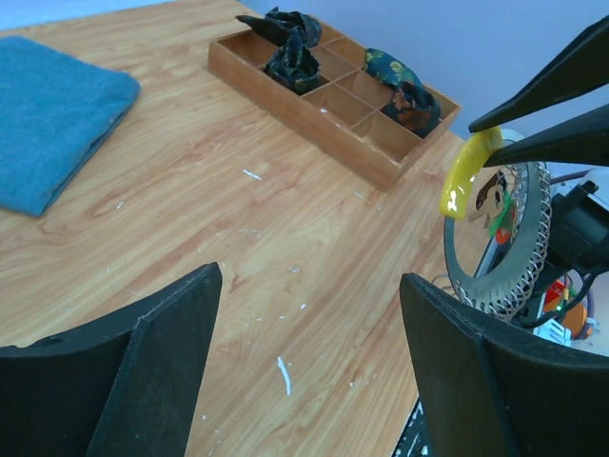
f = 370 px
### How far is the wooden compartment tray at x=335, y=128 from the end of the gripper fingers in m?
0.396 m

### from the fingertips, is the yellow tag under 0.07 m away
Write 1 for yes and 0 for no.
0

